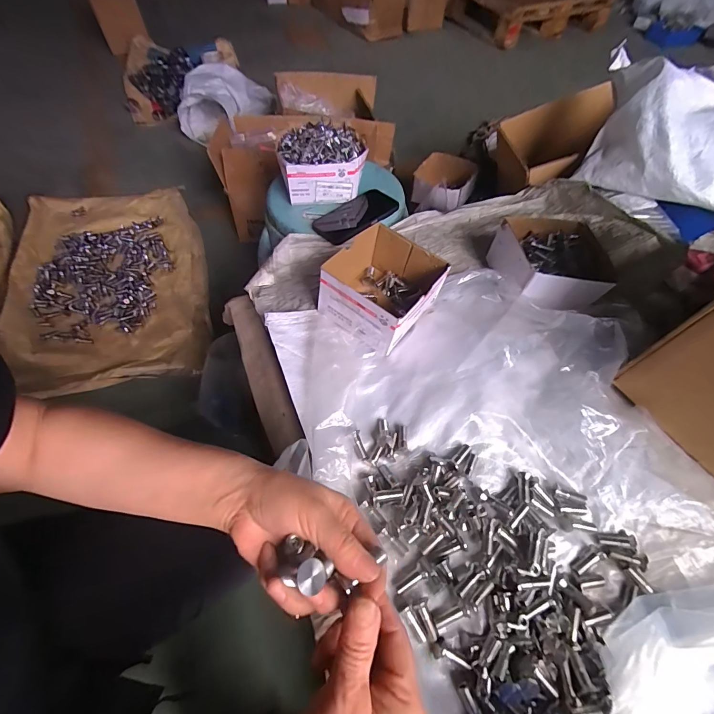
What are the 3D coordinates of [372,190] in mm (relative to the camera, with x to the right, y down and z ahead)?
(29, -328, 758)

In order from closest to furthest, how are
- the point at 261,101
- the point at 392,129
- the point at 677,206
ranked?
the point at 677,206
the point at 392,129
the point at 261,101

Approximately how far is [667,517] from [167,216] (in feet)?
4.516

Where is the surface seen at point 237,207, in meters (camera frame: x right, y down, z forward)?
(-0.342, -0.426, 1.090)

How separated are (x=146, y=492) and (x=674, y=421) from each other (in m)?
0.566

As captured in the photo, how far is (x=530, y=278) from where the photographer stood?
0.553 m

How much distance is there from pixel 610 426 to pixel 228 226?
116.5cm

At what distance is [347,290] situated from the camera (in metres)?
0.495

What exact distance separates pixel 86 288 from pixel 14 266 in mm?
235

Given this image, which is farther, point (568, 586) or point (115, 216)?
point (115, 216)

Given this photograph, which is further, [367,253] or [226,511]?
[367,253]

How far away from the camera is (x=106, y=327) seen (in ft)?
3.118

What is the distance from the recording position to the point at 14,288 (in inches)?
39.20

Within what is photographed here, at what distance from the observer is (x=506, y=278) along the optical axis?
57.0 centimetres

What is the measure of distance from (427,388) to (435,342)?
2.78 inches

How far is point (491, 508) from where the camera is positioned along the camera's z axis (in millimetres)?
424

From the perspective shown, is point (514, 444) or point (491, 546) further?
point (514, 444)

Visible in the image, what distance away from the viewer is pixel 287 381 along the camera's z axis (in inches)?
19.10

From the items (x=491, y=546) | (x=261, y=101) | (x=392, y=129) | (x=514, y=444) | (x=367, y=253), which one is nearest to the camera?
(x=491, y=546)

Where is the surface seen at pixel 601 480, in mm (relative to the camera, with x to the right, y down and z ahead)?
(281, 143, 443)

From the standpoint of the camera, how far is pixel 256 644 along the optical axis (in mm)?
615

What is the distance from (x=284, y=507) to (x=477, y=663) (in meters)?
0.264

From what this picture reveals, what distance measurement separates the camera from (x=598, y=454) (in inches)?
17.43
